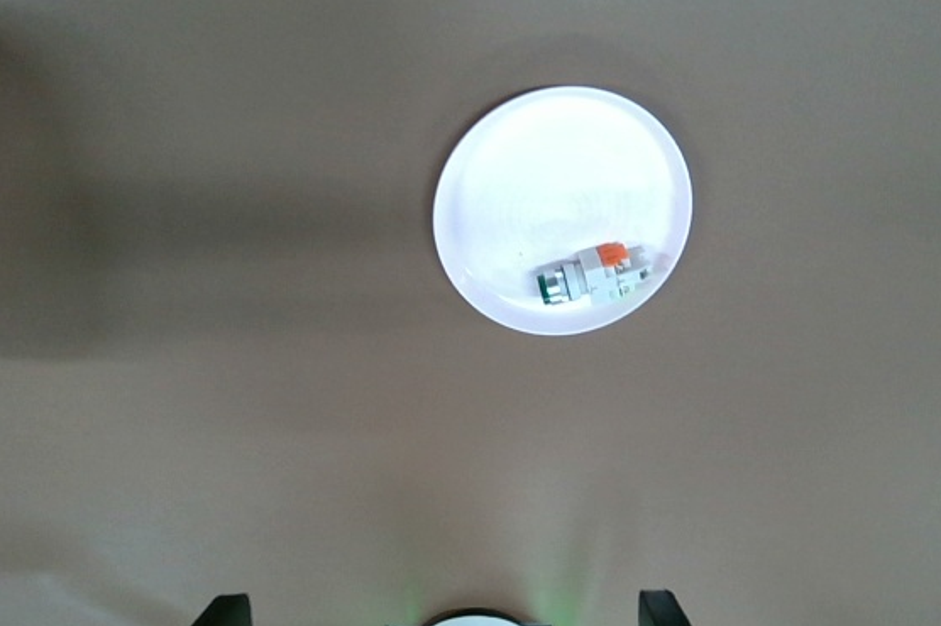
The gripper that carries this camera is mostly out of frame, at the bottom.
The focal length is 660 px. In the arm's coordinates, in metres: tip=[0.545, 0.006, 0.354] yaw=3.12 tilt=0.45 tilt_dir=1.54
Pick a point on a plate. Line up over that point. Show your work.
Plate: pixel (566, 171)
Spot straight below the gripper: (468, 182)
Gap right in the image ~ 0.069 m
Gap up in the image ~ 0.006 m
Image right, in the arm's axes = (cos(yaw), sin(yaw)) = (cos(3.12), sin(3.12)) = (-1.000, 0.022)
Image up, in the arm's axes = (-sin(yaw), cos(yaw)) = (-0.022, -1.000)
Move = gap right * image right + gap up * image up = 0.069 * (-1.000, 0.022) + 0.006 * (-0.022, -1.000) = (-0.069, -0.004) m
Goal = tip + move = (0.545, 0.006) + (-0.069, -0.004) = (0.476, 0.002) m
Length of the move = sqrt((-0.069)**2 + (-0.004)**2) = 0.069 m
Lined up already (within 0.02 m)? 0.069 >= 0.02, so no
